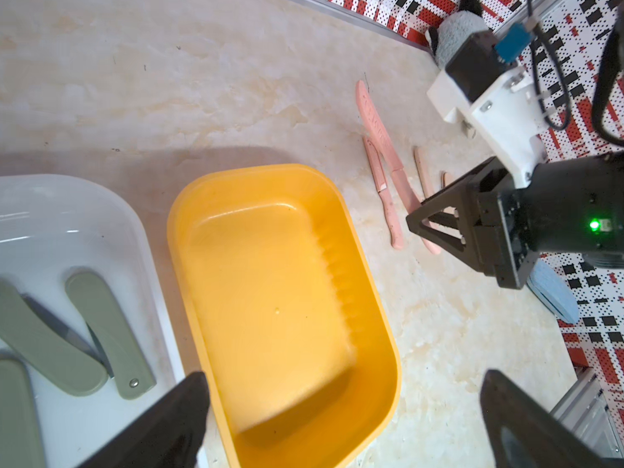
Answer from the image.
Distance of pixel (225, 111) from camera < 700 millimetres? Yes or no?
Yes.
From where the camera stands, is pixel (431, 12) or the white box @ (145, 247) closer?
The white box @ (145, 247).
whats closer to the camera pixel (268, 135) or pixel (314, 72)
Pixel (268, 135).
What distance is pixel (326, 139) from the camera at?
Approx. 393 millimetres.
Using depth, how far is pixel (326, 139) from the white box @ (145, 247)?
Approx. 263 millimetres.
Compare the depth of pixel (289, 222) and pixel (95, 272); which is closer to the camera?
Pixel (95, 272).
